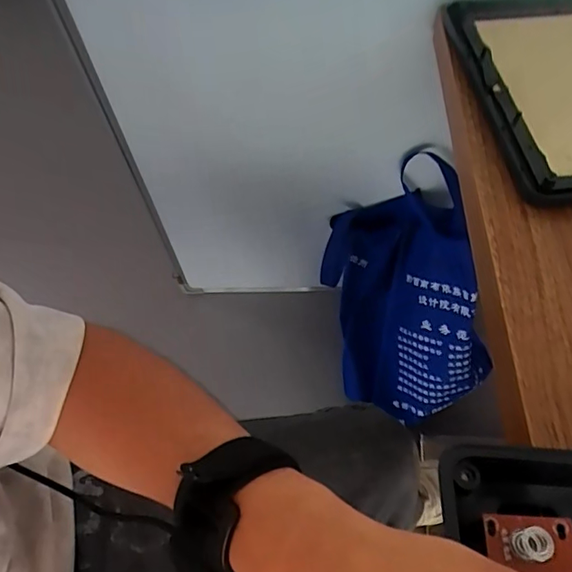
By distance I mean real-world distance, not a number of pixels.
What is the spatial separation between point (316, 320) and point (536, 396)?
0.92 meters

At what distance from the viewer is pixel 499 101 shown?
0.43 m

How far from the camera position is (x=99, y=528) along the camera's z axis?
0.40 m

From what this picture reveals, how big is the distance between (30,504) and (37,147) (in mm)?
840

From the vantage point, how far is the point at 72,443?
0.28 metres

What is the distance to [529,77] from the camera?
449 mm

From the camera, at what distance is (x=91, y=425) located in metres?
0.27

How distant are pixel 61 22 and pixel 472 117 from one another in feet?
1.86

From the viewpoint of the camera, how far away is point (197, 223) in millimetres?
1018

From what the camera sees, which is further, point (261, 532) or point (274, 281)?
point (274, 281)

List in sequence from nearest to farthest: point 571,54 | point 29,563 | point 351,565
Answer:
point 351,565 < point 29,563 < point 571,54

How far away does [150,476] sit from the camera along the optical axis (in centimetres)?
25.8

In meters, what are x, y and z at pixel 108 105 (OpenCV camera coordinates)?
(-0.281, -0.286, 0.777)

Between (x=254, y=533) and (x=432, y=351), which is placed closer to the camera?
(x=254, y=533)

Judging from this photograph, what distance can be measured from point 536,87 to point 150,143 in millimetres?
575

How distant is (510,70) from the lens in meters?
0.45

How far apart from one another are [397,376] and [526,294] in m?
0.65

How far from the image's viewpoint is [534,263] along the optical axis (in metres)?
0.35

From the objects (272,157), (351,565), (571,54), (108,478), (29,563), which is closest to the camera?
(351,565)

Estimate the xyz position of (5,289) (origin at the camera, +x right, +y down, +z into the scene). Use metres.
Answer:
(-0.171, 0.002, 0.298)

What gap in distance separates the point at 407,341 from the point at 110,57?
66.5 centimetres

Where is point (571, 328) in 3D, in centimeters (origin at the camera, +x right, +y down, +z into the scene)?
(18.5, 2.7, 31.7)

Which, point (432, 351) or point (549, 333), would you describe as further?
point (432, 351)
